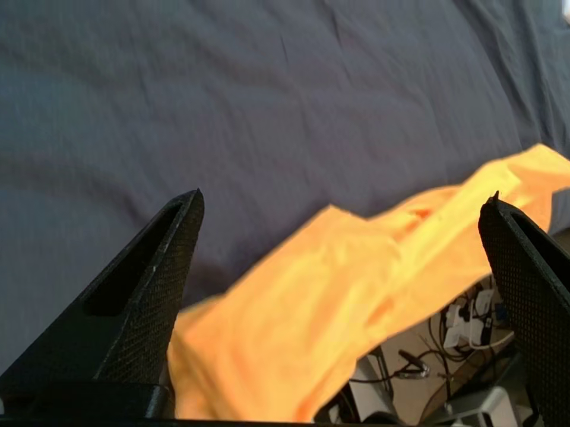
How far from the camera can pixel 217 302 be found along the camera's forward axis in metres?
0.234

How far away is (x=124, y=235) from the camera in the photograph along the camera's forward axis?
21.6 cm

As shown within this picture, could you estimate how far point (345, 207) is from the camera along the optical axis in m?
0.315

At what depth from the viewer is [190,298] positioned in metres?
0.239
